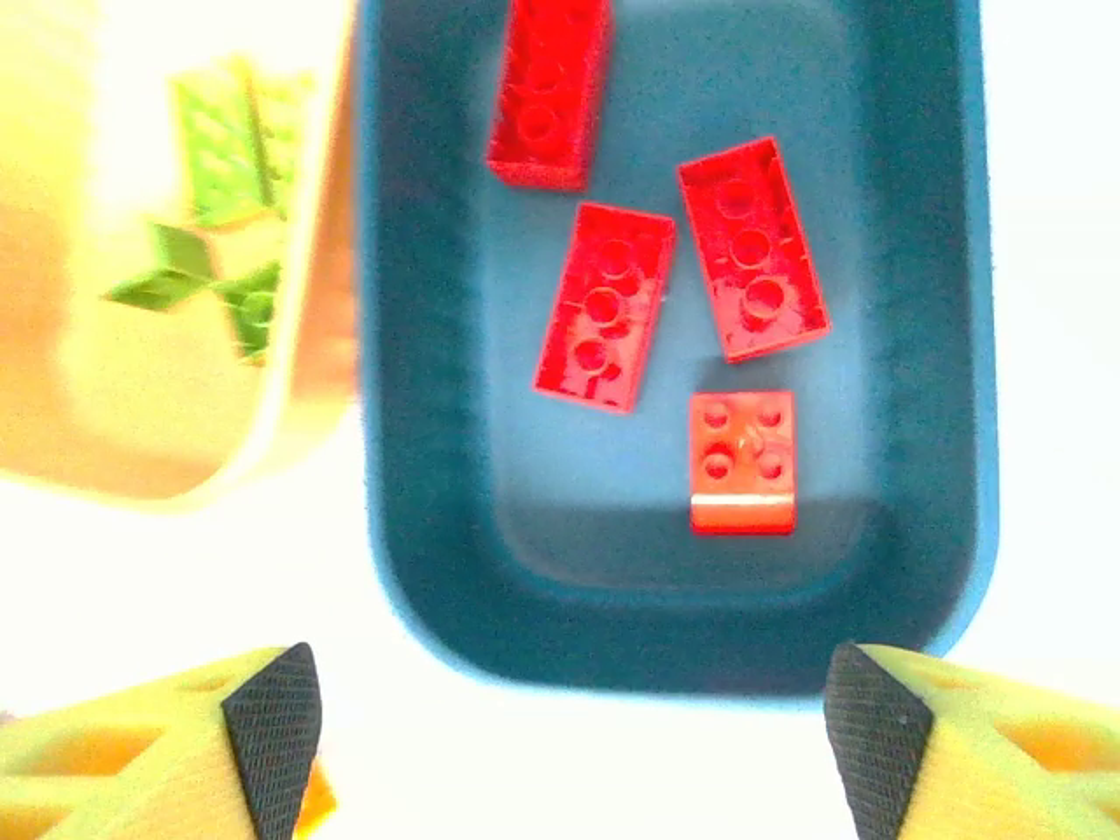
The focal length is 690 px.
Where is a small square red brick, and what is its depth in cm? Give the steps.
Location: (744, 459)
Edge pixels: (743, 392), (743, 534)
Size in pixels = 534 - 392 = 142 px
True size: about 4.5 cm
Distance from the camera = focal length * true size / size in pixels = 690 * 4.5 / 142 = 21.9 cm
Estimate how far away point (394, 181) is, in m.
0.20
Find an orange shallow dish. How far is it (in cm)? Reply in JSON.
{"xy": [105, 405], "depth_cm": 28.6}
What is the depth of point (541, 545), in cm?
24.6
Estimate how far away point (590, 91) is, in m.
0.23
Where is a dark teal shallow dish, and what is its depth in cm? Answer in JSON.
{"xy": [420, 578], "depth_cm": 20.4}
